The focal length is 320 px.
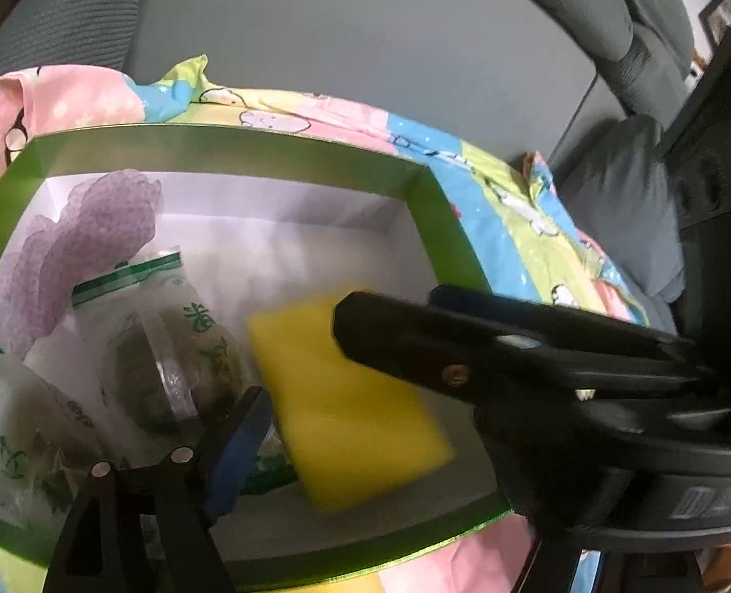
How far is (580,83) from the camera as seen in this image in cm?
39.1

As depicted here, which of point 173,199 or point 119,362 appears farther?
point 173,199

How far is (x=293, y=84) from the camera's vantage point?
344 millimetres

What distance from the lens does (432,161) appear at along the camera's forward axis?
381 millimetres

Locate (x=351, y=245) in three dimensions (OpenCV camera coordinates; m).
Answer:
(-0.010, -0.038, 0.230)

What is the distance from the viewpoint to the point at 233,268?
184 millimetres

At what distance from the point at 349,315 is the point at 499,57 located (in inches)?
20.10

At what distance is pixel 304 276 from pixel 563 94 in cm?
58.3

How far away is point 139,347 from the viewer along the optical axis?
0.089m

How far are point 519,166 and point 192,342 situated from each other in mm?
603

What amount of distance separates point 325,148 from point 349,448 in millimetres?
163

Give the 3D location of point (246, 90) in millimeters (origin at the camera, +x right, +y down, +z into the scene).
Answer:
(-152, -264, 319)

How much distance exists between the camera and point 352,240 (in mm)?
233

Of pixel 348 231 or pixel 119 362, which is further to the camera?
pixel 348 231

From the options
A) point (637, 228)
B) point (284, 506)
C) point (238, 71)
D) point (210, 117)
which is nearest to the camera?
point (284, 506)

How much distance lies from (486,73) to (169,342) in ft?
1.715

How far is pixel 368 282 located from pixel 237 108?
10.95 inches

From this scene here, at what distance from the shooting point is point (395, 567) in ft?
0.398

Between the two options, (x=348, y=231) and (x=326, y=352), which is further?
(x=348, y=231)

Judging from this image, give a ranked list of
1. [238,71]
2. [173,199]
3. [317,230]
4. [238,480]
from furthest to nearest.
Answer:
[238,71], [317,230], [173,199], [238,480]

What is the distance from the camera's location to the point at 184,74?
0.272 metres

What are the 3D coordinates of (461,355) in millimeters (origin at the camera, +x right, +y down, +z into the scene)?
(19, 12, 61)

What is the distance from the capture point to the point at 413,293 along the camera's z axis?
210mm
